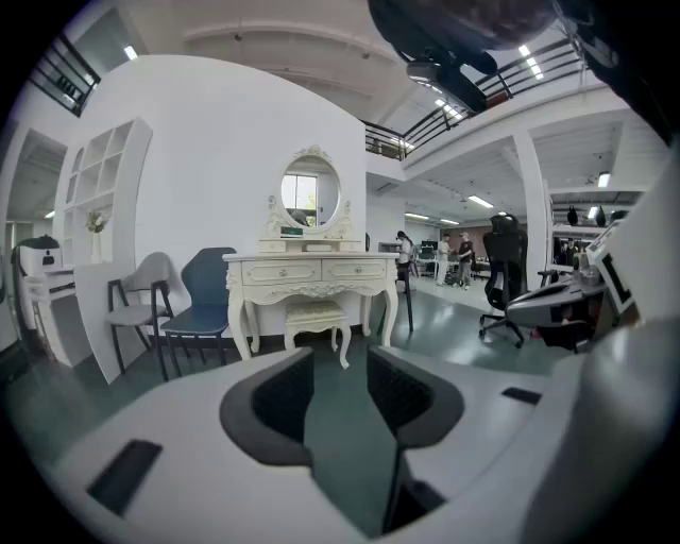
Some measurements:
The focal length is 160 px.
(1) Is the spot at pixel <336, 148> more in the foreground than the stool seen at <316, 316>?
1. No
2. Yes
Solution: 1.
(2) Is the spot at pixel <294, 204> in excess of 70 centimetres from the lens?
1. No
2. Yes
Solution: 2.
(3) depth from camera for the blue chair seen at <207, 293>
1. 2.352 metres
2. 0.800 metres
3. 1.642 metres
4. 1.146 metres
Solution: 2.
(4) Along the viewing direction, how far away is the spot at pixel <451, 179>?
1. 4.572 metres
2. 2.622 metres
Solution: 2.
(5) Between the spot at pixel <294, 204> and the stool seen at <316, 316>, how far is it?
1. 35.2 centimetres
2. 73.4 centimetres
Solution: 2.
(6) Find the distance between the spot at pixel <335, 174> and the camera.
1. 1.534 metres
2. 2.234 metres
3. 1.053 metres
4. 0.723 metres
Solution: 3.
